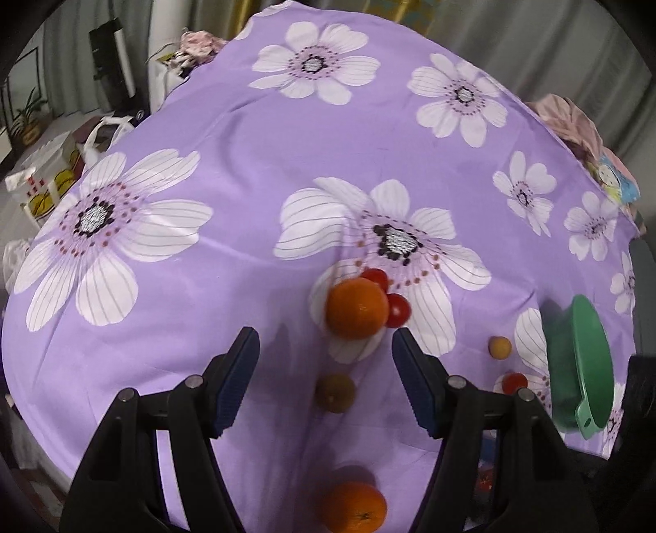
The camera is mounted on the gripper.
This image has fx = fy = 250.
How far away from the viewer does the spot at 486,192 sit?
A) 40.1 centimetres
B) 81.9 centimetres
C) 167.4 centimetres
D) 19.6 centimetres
A
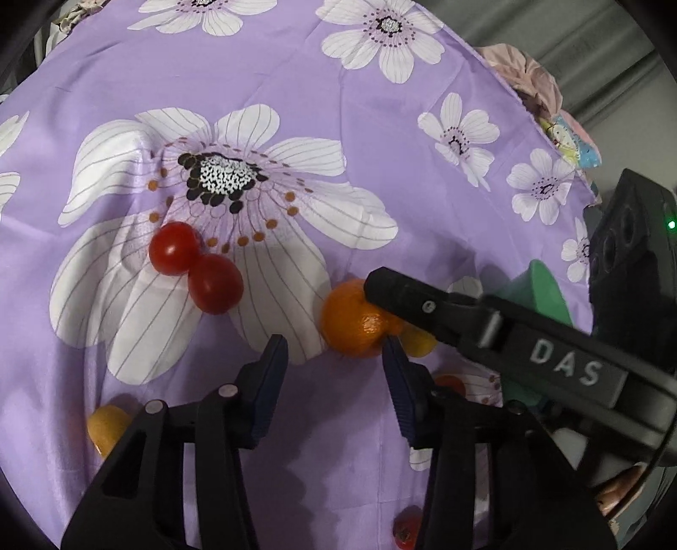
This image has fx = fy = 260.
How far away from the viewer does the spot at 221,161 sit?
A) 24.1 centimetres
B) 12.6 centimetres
B
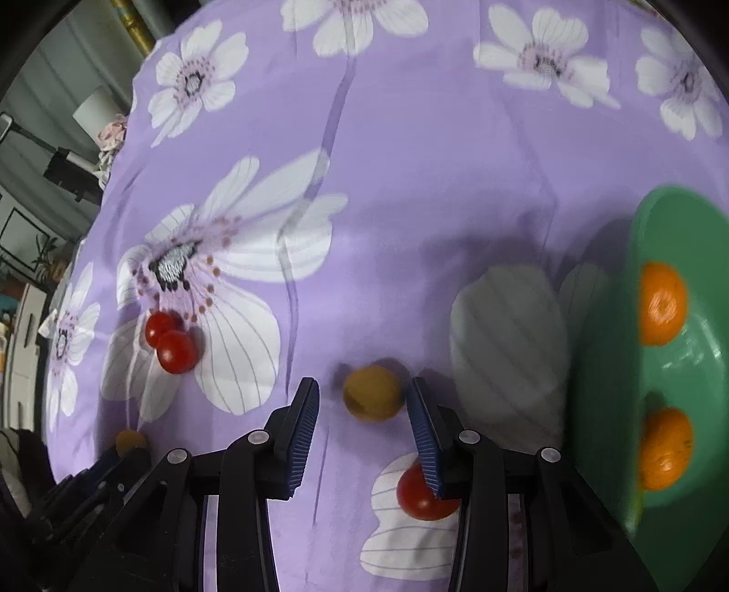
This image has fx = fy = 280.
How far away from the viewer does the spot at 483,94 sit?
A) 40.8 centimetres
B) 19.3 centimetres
B
